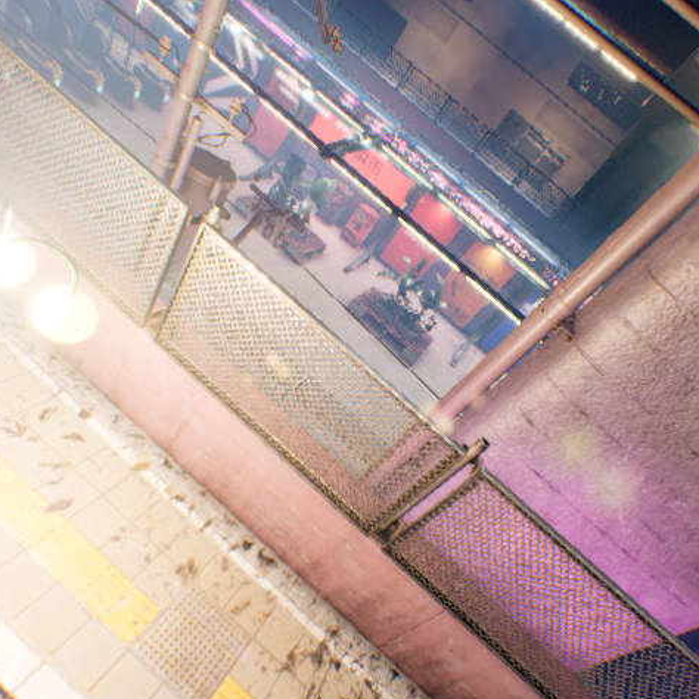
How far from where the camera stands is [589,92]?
3892cm

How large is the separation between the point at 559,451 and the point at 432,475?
1981 millimetres

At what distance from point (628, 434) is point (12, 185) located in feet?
19.9

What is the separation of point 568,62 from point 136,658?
46.2m

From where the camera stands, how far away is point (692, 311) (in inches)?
149

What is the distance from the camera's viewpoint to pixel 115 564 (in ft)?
11.6

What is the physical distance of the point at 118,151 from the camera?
11.2 feet

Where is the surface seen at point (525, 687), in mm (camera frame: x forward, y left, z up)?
(3588, -1417, -2728)

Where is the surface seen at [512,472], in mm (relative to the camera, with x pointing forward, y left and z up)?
(4844, -1699, -1300)

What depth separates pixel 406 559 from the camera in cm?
362

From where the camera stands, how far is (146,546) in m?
3.75

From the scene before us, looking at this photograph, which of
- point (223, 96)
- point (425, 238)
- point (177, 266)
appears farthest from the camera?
point (223, 96)

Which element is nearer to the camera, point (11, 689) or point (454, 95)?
point (11, 689)

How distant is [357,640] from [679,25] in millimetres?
24272

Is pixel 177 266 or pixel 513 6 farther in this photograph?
pixel 513 6

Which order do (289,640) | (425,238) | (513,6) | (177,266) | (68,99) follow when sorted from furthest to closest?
(513,6) > (425,238) > (177,266) > (289,640) > (68,99)

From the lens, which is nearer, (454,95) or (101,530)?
(101,530)

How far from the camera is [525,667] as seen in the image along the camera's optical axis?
348 cm

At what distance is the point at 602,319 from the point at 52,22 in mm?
29016

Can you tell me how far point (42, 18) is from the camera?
23.4 meters

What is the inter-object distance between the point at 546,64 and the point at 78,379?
44710 millimetres

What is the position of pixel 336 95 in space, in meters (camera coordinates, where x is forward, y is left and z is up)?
(25.60, 0.66, 13.02)

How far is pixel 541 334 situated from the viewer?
4.67 meters
